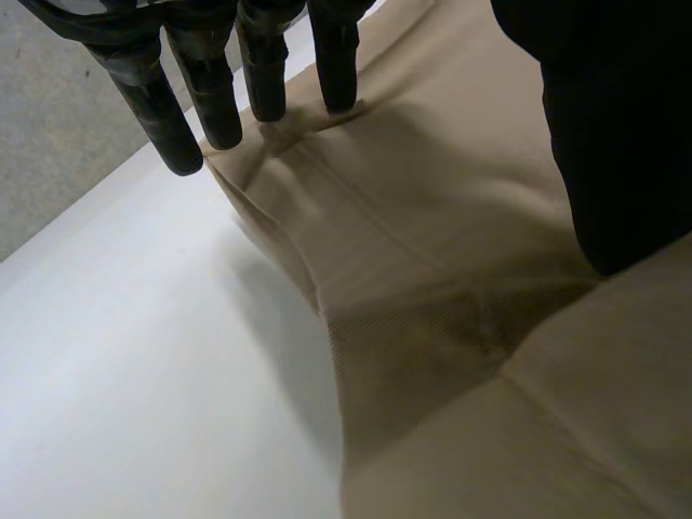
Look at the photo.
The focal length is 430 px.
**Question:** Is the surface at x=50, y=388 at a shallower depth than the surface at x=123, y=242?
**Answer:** Yes

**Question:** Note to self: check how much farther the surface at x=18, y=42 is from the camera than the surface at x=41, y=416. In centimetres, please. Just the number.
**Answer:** 26.2

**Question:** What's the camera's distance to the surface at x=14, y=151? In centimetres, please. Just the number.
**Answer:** 50.1

